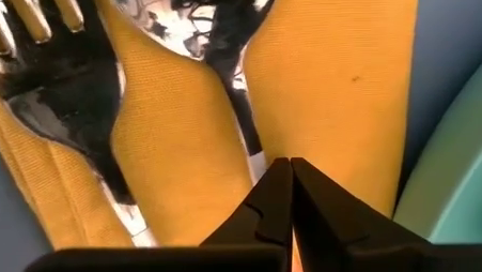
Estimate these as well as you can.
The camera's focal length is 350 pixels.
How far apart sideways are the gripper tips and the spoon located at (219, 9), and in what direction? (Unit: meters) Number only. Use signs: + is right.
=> -0.018
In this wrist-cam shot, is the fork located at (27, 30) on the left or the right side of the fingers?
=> left
